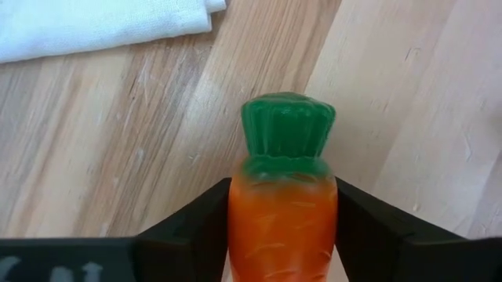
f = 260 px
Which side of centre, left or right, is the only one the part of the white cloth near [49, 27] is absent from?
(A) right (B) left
A
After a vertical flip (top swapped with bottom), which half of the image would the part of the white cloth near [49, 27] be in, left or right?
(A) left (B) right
A
